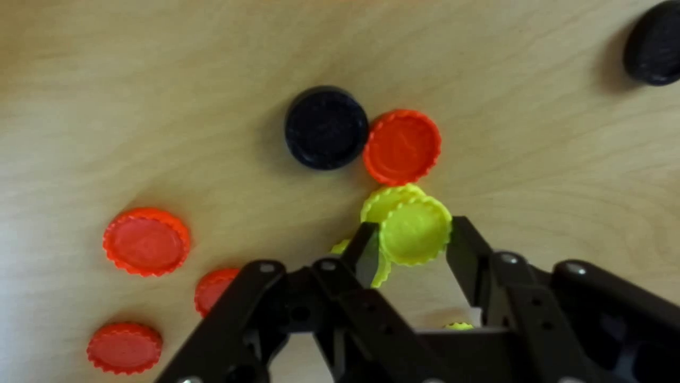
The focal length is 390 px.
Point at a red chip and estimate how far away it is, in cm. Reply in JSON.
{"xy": [403, 148], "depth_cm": 15.9}
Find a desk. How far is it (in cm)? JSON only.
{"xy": [175, 106], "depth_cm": 13.9}
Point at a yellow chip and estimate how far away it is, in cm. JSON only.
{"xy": [415, 232], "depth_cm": 17.0}
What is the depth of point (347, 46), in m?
0.138
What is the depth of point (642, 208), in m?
0.209
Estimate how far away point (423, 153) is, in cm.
16.2
